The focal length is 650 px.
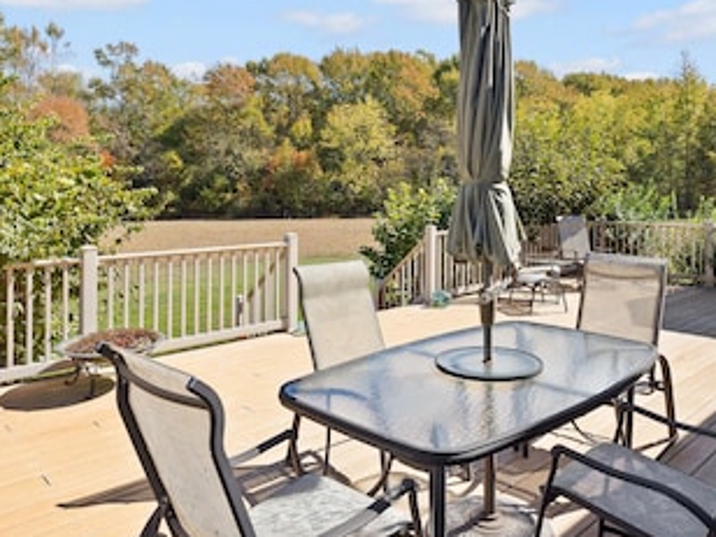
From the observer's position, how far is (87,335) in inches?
199

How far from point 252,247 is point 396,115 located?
24699 mm

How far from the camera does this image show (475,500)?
314 cm

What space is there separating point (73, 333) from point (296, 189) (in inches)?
874

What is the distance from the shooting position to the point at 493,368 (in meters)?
2.84

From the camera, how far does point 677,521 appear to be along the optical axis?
2134 millimetres

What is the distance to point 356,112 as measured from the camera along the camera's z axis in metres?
27.1

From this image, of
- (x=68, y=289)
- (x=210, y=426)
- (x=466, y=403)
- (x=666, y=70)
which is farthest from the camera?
(x=666, y=70)

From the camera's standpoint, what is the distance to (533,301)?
7919 millimetres

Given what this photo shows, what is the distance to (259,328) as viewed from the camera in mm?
6423

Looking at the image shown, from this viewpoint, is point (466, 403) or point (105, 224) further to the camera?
point (105, 224)

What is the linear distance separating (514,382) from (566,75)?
32071mm

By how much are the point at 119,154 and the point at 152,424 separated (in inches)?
1090

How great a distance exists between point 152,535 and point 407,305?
6305 mm

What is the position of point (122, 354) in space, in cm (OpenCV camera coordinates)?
(-67, 23, 195)

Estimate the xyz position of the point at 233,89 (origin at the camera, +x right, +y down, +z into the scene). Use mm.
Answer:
(-5446, -8049, 28708)

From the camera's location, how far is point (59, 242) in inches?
217

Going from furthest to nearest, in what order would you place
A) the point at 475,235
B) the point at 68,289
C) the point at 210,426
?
the point at 68,289
the point at 475,235
the point at 210,426

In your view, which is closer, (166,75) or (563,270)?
(563,270)

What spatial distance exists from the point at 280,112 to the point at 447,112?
299 inches

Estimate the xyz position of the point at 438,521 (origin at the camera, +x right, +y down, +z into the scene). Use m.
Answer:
(0.26, 0.77, 2.10)

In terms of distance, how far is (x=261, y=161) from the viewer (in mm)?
27586

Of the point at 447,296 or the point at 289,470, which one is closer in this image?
the point at 289,470
